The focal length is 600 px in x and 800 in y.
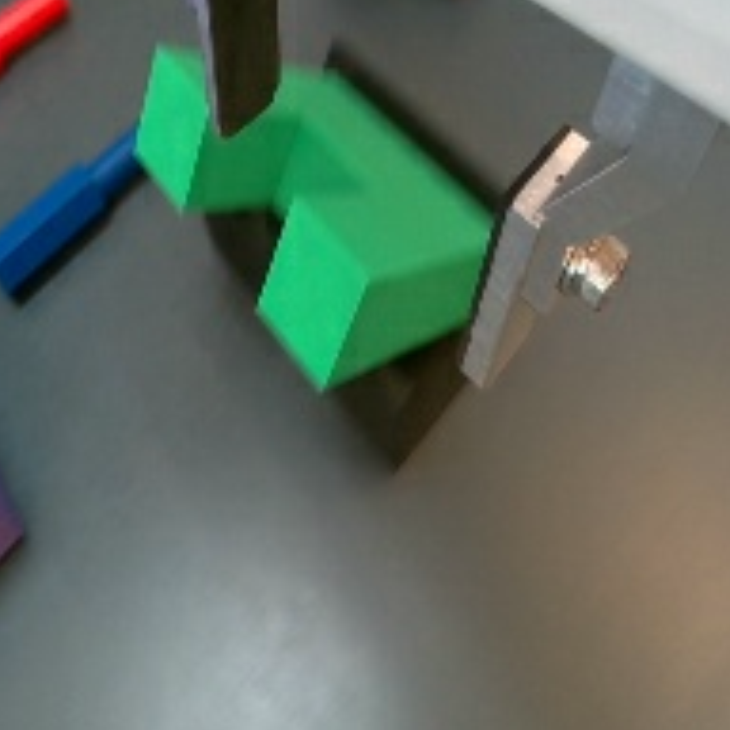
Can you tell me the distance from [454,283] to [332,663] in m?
0.110

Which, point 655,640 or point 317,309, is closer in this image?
point 317,309

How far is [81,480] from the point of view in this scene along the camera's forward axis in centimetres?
23.7

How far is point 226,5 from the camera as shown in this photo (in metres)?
0.135

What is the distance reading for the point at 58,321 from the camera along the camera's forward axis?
263mm

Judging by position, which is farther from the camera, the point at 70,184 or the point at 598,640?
the point at 70,184

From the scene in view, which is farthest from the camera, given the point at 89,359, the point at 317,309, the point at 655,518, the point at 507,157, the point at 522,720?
the point at 507,157

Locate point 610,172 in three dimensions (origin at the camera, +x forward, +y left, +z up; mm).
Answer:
(94, -38, 22)

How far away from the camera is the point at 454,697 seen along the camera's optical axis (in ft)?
0.688

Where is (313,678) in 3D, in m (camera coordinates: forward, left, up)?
(0.212, 0.018, -0.083)

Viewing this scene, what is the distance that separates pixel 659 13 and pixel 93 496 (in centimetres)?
23.1

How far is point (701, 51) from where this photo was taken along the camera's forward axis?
0.065 m

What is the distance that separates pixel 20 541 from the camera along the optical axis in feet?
0.749

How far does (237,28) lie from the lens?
141 millimetres

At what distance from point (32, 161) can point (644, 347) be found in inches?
11.94

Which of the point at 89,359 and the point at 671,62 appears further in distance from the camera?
the point at 89,359

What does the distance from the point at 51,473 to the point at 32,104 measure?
0.170 metres

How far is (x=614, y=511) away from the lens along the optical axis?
232mm

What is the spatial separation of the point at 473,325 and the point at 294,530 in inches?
5.13

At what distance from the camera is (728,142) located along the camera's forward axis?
292 millimetres

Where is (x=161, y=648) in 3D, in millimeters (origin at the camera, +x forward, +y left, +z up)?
(215, 75, -78)

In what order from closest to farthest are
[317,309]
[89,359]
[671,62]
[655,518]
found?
1. [671,62]
2. [317,309]
3. [655,518]
4. [89,359]

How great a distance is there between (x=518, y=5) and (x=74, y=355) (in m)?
0.270
